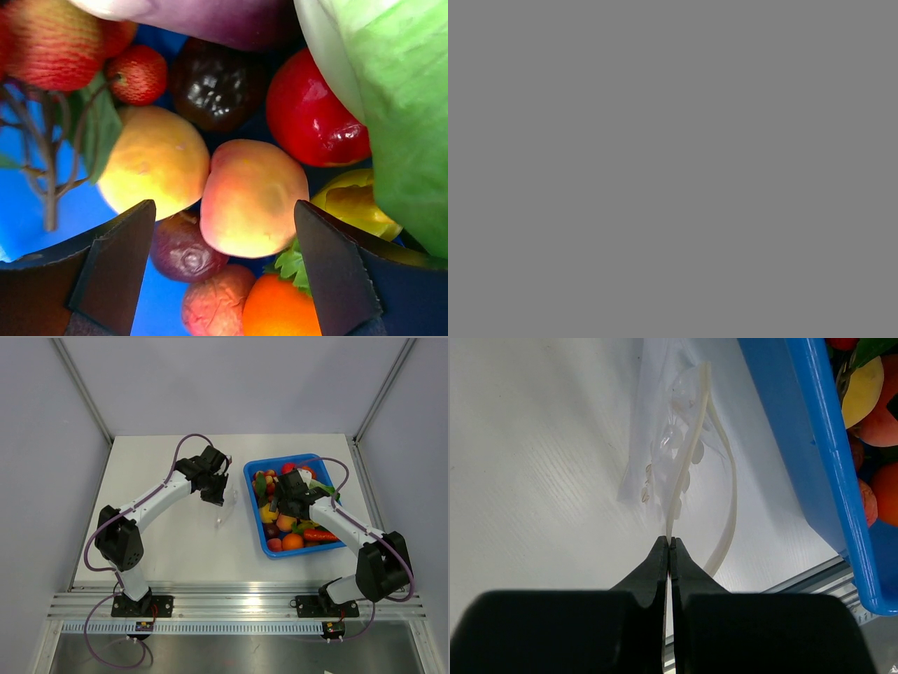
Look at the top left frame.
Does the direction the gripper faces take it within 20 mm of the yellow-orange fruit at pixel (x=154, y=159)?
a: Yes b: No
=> b
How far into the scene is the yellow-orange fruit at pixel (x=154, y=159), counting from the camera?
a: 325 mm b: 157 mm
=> b
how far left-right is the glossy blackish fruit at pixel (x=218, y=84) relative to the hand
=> left: 3 mm
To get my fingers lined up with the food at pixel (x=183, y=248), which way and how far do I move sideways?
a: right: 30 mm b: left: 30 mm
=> b
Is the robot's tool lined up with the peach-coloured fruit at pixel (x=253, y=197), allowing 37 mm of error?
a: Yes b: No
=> a
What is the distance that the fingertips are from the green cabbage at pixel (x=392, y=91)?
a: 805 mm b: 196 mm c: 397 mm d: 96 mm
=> d
